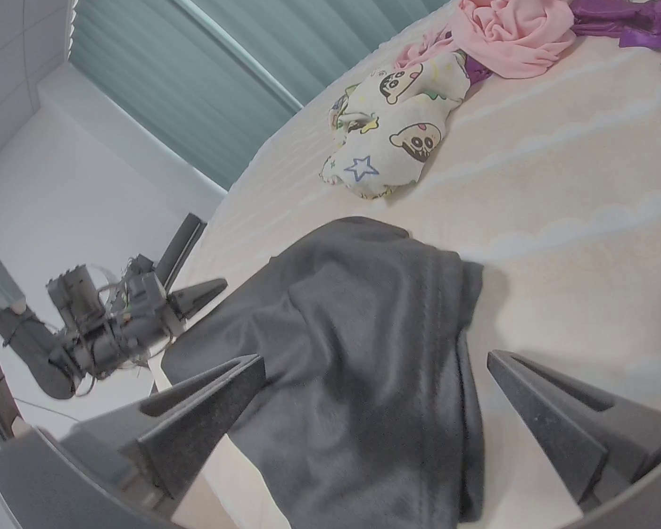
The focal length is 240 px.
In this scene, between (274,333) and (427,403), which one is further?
(274,333)

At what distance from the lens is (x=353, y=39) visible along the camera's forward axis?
3.437 ft

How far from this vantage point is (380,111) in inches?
8.81

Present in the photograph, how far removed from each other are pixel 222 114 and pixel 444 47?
2.13m

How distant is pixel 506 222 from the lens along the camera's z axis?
120mm

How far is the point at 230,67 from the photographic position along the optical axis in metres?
1.38

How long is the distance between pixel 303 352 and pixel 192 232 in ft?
8.96

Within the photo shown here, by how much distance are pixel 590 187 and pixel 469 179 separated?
8.5 centimetres

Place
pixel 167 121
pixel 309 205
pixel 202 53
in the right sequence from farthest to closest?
pixel 167 121 > pixel 202 53 > pixel 309 205

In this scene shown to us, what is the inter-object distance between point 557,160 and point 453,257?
0.339ft

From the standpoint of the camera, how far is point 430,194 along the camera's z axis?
0.18 meters

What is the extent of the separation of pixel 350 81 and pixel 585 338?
93.5cm

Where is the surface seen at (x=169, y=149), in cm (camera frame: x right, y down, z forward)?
(-181.6, -118.7, 228.4)

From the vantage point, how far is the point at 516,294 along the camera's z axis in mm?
100

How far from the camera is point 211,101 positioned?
5.482 ft

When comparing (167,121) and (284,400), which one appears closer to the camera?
(284,400)

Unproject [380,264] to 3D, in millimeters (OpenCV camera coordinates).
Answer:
(25, 0, 123)

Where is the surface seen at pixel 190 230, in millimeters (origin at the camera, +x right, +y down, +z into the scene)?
(-1494, -324, 2433)

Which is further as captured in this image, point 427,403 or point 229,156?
point 229,156

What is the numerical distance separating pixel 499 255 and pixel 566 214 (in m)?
0.04

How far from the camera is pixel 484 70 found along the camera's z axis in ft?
0.63

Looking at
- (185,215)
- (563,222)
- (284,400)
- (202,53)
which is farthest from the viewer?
(185,215)

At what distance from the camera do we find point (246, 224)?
1.924ft
